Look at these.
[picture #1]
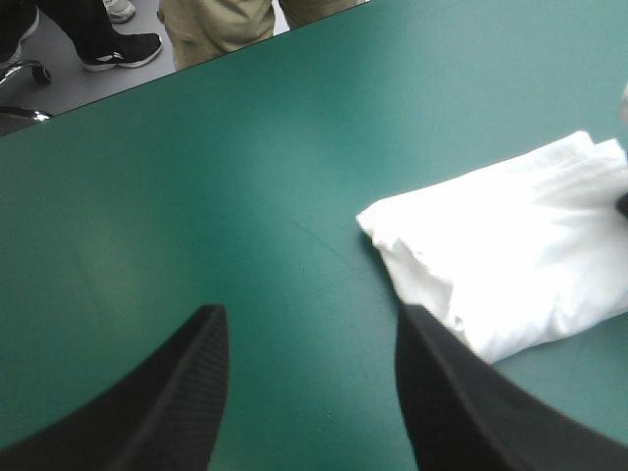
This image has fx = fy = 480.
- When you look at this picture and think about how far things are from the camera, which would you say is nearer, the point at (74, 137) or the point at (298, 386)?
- the point at (298, 386)
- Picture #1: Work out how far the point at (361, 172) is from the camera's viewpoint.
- around 497 millimeters
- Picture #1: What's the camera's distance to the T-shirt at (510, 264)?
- around 425 millimeters
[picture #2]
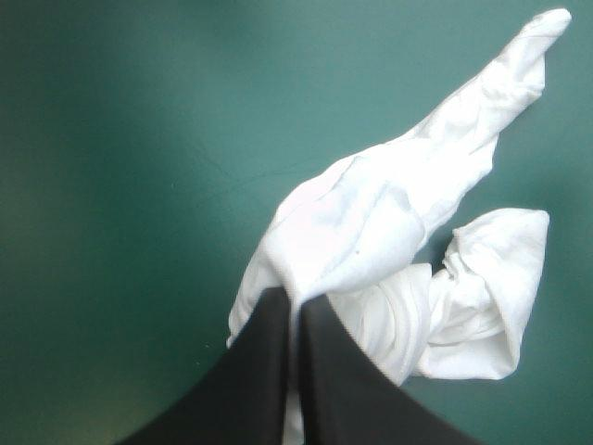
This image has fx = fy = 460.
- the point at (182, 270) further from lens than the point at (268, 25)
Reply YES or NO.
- NO
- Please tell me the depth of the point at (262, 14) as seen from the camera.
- around 415 millimeters
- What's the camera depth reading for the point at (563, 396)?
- around 320 millimeters
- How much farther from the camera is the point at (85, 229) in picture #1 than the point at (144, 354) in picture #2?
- 173 millimeters
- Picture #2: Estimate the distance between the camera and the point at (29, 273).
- around 355 millimeters
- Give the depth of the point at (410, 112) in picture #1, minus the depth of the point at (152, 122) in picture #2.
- 133 millimeters
